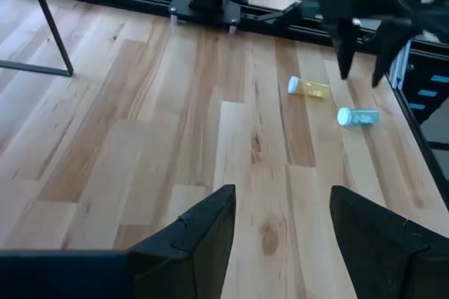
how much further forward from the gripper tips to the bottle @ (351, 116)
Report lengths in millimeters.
301 millimeters
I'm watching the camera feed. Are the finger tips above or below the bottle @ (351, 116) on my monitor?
below
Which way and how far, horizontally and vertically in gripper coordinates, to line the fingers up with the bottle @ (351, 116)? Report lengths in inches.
right: 4.7 inches and down: 1.3 inches
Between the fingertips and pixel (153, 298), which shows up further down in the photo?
pixel (153, 298)
